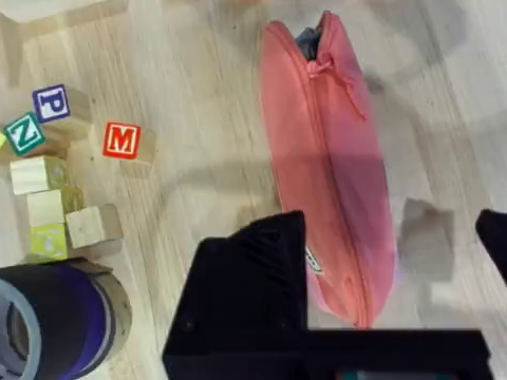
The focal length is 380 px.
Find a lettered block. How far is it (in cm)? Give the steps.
Location: (49, 158)
Opposite edges: (36, 157), (42, 191)
Size in the image = √((42 − 36)² + (191 − 157)²) = 35 px
Real size ≈ 2.9 cm
Distance = focal length × real size / size in the image = 380 × 2.9 / 35 = 31.5 cm
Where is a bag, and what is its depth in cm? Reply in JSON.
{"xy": [329, 170], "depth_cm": 24.8}
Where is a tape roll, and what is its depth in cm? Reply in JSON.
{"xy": [43, 318], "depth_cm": 25.4}
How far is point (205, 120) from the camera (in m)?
0.348
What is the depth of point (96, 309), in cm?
30.6
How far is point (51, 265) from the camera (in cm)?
30.7
